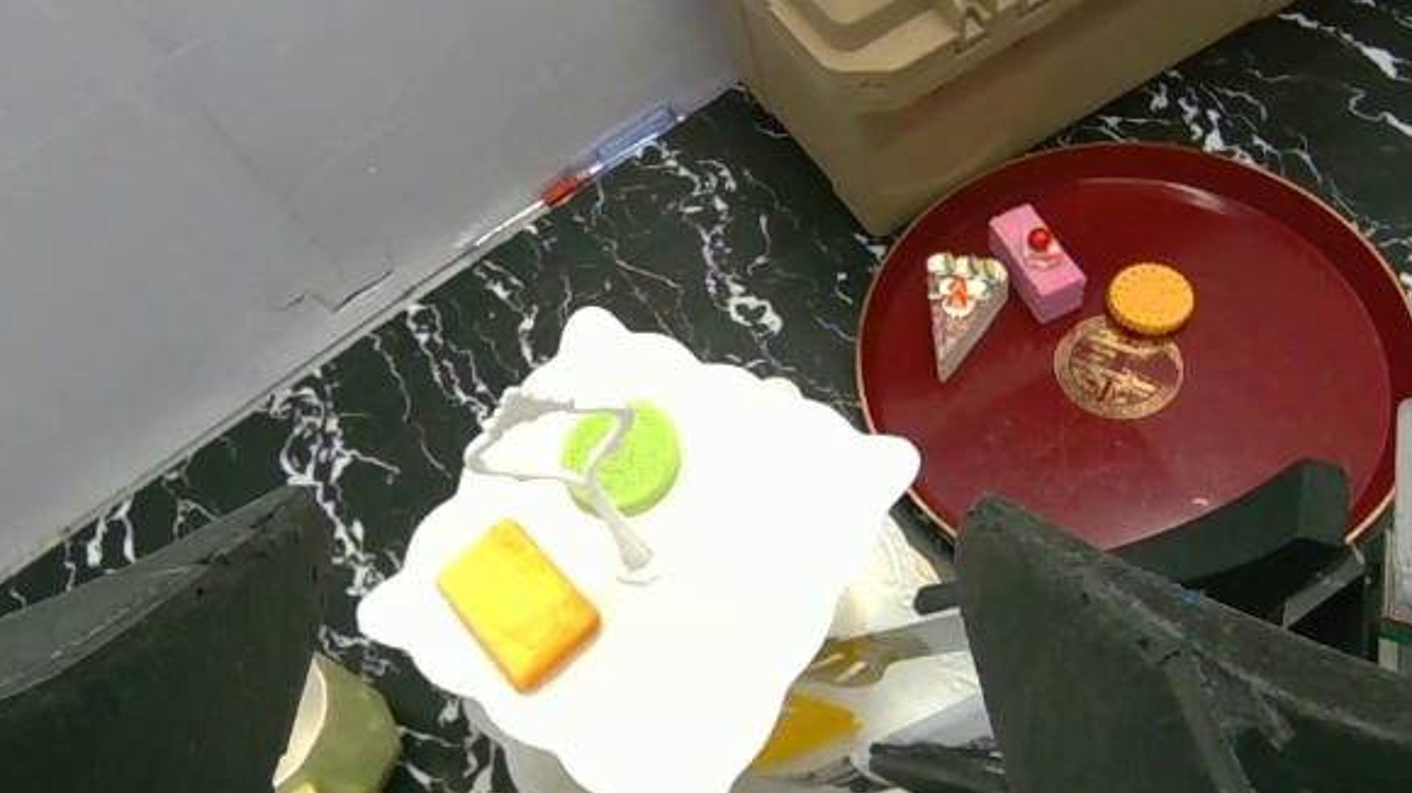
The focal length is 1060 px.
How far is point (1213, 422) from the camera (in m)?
0.59
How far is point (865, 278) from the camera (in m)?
0.70
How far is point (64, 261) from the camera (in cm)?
65.4
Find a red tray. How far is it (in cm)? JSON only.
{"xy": [1272, 387], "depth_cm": 59.0}
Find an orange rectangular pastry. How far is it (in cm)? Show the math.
Location: (527, 614)
Edges: (478, 640), (555, 570)
Span in pixels = √((555 - 478)² + (640 - 570)²) = 104 px
Actual span ≈ 3.5 cm
Depth = focal length × actual span / span in pixels = 1060 × 3.5 / 104 = 35.7 cm
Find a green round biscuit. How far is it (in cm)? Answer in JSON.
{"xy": [634, 477], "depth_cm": 37.3}
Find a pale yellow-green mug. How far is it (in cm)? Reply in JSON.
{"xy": [342, 757], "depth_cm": 54.1}
